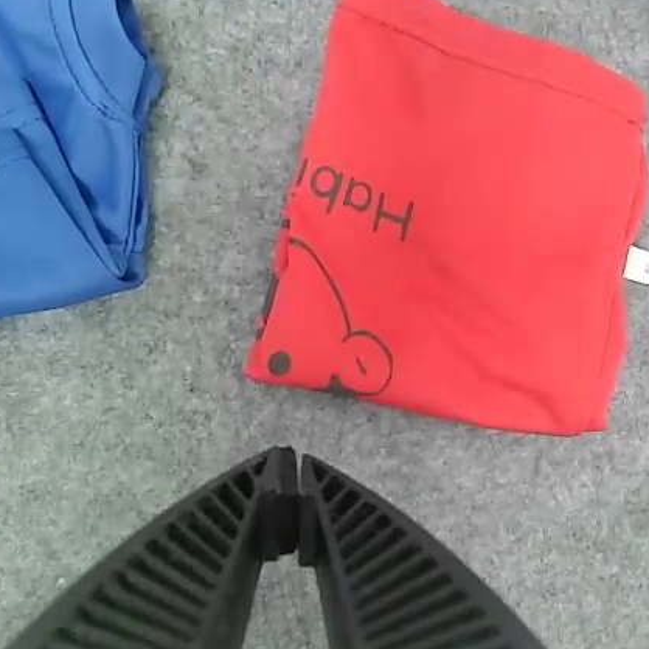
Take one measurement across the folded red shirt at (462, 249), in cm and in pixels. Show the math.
Actual size ≈ 16.2 cm
Edges: (422, 412), (516, 33)
Size in pixels = √((516 - 422)² + (412 - 33)²) = 390 px
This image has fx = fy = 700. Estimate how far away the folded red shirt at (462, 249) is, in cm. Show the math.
Depth = focal length · actual size / size in pixels = 700 · 16.2 / 390 = 29.1 cm
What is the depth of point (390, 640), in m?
0.088
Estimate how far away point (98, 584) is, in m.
0.093
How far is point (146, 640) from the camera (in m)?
0.086
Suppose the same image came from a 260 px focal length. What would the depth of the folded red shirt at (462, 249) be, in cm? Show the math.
Depth = focal length · actual size / size in pixels = 260 · 16.2 / 390 = 10.8 cm
